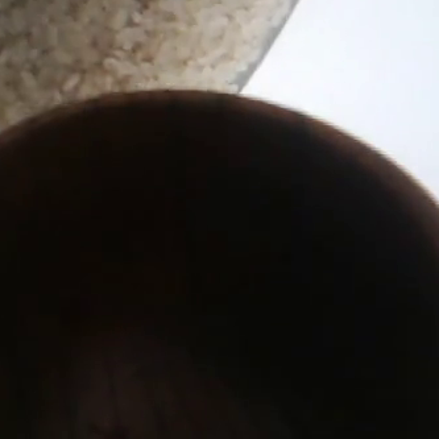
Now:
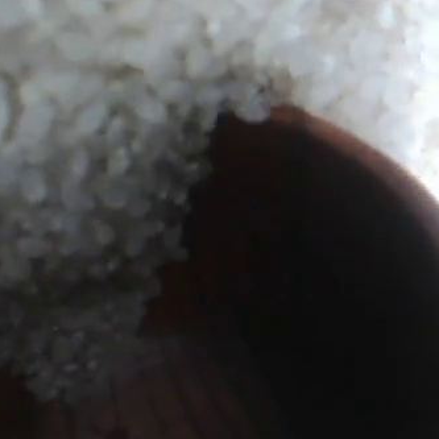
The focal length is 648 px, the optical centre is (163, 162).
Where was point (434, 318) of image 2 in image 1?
on the gripper
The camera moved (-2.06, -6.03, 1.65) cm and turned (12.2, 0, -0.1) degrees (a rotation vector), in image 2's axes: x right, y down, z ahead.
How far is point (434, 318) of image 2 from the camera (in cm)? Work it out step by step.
Match in image 1: it moves with the camera, so can't triangulate
Estimated depth ≈ 7.9 cm
